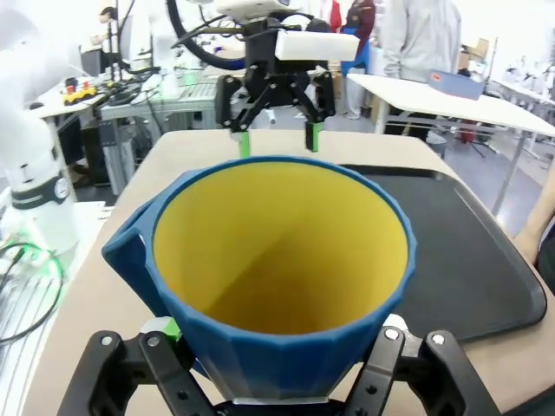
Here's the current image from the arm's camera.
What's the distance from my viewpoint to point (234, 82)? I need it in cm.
32.2cm from the camera.
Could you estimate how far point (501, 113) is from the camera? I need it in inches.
About 46.1in from the camera.
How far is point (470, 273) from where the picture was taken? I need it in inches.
Estimated at 13.0in.
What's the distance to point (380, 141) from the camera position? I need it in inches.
It's 25.8in away.
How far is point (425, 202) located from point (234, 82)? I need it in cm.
Approximately 33.3cm.
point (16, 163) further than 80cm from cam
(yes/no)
no
